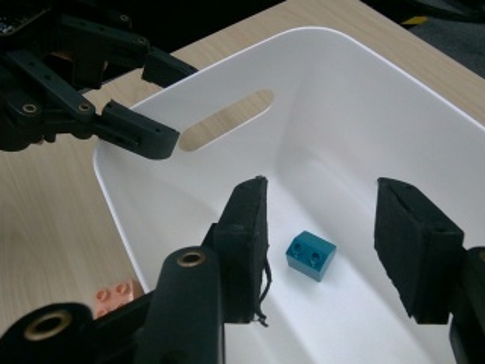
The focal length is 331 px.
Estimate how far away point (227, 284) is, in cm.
7.3
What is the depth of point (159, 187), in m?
0.24
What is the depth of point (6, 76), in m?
0.15
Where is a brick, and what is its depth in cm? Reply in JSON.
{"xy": [311, 255], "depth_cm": 26.1}
